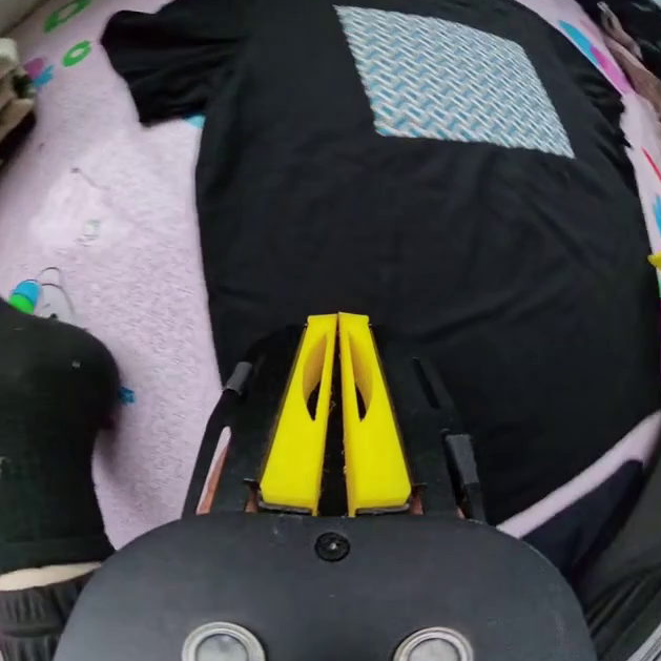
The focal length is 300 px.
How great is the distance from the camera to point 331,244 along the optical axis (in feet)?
0.918

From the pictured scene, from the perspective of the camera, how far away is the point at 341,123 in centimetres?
28.1

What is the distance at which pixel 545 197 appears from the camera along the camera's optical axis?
318 millimetres

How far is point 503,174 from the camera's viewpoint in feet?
1.010

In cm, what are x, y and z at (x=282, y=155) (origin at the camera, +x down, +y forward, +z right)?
(-18.1, 27.2, -5.0)

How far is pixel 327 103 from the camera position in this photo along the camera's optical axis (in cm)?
27.8

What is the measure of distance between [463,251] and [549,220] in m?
0.161

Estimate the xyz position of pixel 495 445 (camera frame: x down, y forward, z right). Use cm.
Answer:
(13.7, 30.6, 19.6)

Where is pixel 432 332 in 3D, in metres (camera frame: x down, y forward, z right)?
(0.002, 0.294, 0.105)

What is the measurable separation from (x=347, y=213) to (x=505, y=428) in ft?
0.999

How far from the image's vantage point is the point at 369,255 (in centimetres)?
28.5

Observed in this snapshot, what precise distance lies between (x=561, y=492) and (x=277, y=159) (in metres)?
0.585

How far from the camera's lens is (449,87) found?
30.2cm

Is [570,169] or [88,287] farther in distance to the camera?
[570,169]

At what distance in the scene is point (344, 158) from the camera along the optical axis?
0.281 metres

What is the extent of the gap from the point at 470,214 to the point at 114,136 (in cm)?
43.1

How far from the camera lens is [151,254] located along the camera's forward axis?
10.03 inches

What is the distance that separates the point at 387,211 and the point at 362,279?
77 millimetres

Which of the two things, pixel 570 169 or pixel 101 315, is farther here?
pixel 570 169

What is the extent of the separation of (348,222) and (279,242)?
0.072 metres
